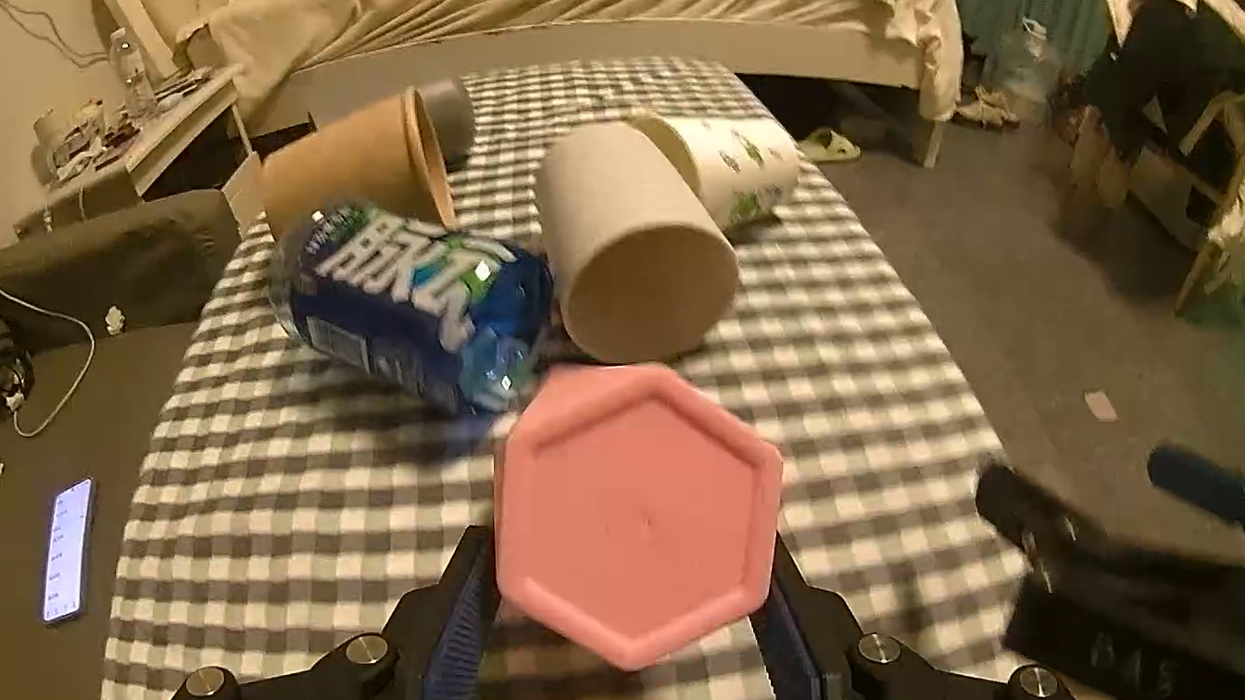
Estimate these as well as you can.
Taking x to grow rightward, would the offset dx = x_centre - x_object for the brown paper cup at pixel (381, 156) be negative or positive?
positive
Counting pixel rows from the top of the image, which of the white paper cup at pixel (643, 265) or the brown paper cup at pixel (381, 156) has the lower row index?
the brown paper cup
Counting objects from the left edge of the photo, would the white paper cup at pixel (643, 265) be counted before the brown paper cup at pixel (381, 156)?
no
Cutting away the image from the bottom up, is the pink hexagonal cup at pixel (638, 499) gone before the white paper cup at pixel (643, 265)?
yes
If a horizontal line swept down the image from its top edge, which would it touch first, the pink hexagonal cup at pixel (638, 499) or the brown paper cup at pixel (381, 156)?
the brown paper cup
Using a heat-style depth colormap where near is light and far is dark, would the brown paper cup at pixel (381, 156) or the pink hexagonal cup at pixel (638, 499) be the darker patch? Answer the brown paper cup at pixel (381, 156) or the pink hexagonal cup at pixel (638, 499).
the brown paper cup
